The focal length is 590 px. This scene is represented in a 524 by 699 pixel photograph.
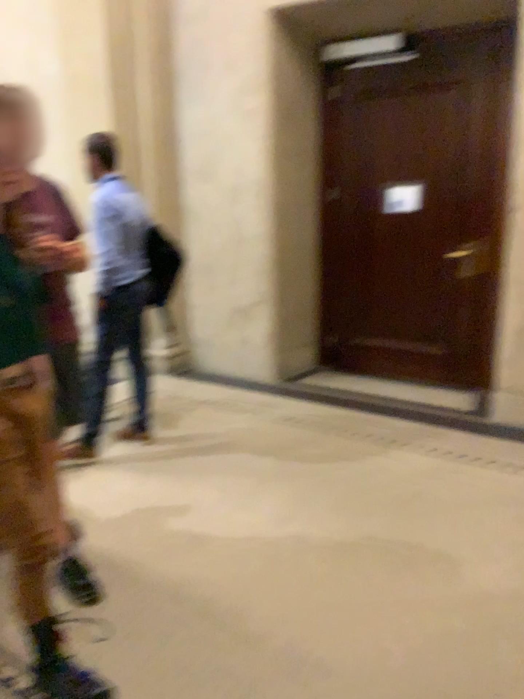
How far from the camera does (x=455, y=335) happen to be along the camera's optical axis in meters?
4.45

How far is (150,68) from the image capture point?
4520 millimetres

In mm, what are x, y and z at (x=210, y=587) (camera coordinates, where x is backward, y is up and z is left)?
(-2232, -909, 201)

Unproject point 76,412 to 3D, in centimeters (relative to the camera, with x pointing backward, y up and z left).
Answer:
(-273, -30, 87)

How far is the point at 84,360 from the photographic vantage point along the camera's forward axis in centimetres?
245

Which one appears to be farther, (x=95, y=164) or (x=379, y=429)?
(x=379, y=429)

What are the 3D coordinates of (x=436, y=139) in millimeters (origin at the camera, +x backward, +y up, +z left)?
(-4195, 1484, -1238)

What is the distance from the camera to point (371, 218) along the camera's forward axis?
459 centimetres

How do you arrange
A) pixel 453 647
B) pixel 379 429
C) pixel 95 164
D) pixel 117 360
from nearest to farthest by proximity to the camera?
pixel 453 647
pixel 95 164
pixel 117 360
pixel 379 429

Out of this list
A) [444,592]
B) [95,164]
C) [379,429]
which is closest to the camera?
[444,592]

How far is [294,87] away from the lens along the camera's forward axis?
437 centimetres

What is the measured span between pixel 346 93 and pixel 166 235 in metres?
1.81

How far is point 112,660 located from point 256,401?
2.52m

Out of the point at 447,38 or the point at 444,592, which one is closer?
the point at 444,592

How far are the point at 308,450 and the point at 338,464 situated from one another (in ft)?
0.81

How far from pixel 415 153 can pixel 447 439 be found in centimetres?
211

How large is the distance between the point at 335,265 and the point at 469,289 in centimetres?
108

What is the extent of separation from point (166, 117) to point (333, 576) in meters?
3.73

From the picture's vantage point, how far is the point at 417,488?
2943 mm

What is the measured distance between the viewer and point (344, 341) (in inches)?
195

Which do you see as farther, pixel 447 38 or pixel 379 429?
pixel 447 38

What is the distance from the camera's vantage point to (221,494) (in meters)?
2.93

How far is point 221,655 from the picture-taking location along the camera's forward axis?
190 cm
